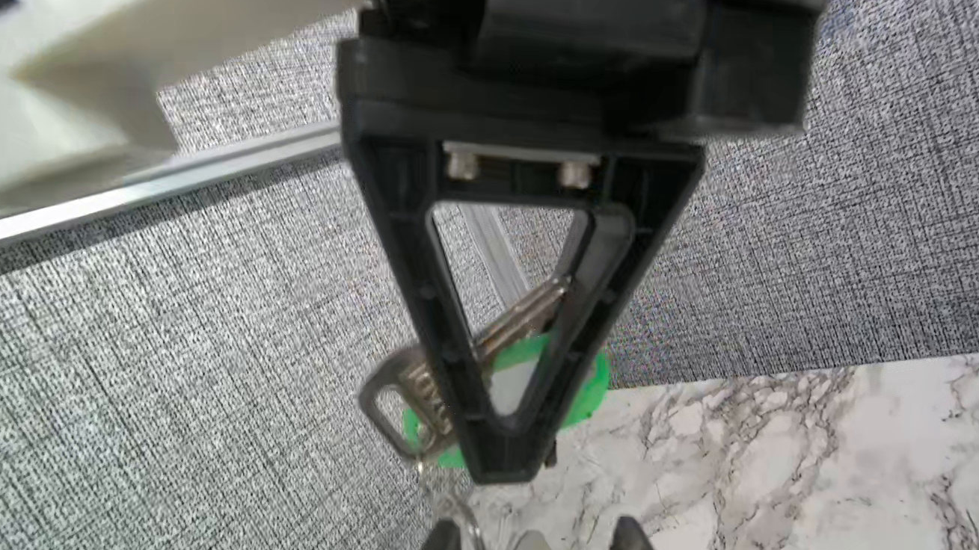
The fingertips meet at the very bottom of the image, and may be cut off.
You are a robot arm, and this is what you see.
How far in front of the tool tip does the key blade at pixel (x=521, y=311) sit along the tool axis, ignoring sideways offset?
about 3.7 centimetres
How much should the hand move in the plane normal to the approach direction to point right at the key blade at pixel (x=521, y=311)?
0.1 centimetres left and 2.5 centimetres up
